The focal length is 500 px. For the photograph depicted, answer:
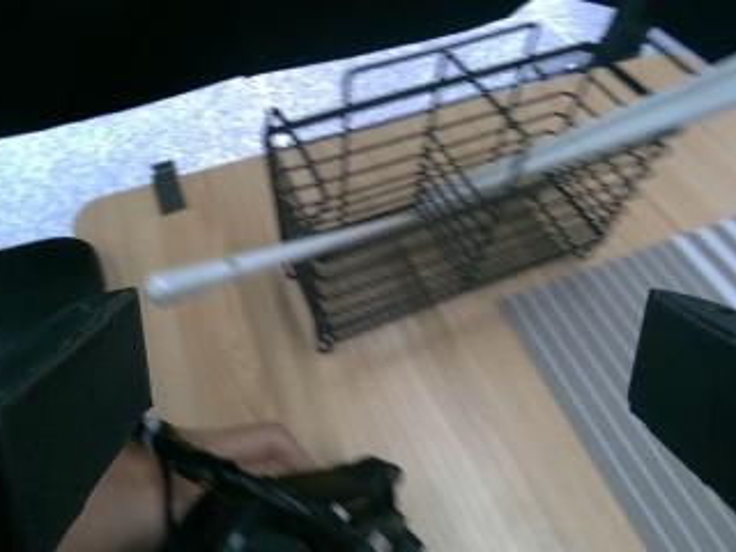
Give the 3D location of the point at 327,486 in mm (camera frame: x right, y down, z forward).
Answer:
(-18, 91, 216)

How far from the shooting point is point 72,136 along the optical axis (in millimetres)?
1324

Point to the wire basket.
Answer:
(454, 173)

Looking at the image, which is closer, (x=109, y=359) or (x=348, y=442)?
(x=109, y=359)

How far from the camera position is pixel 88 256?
0.336 metres

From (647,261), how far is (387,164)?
8.16 inches

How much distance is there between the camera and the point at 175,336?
1.070ft

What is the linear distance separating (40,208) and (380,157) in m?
1.124

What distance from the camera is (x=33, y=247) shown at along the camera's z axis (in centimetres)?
33.6

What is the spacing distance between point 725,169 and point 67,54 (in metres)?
1.116

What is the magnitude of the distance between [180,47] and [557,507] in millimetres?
1131

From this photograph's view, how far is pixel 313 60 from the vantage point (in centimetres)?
124.8

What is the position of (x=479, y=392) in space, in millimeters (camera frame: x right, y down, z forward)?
(68, 71, 312)

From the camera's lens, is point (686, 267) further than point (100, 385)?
Yes

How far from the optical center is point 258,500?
0.603 feet

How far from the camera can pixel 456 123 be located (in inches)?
17.65

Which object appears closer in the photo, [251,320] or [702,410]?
[702,410]

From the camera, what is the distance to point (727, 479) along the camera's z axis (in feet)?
0.233
